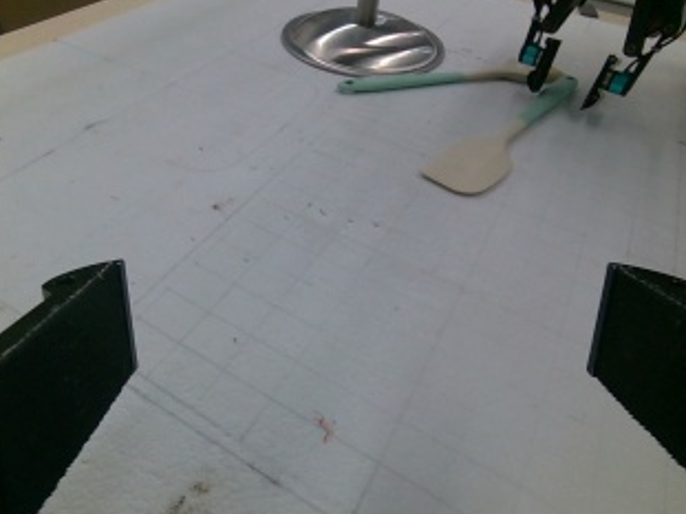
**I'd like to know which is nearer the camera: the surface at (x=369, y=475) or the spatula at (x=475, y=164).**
surface at (x=369, y=475)

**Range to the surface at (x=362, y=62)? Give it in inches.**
15.8

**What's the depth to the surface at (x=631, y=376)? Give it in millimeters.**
89

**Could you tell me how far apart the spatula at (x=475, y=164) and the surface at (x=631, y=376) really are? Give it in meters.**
0.247

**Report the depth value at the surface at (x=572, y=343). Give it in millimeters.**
227

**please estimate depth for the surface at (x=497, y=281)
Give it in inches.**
9.8

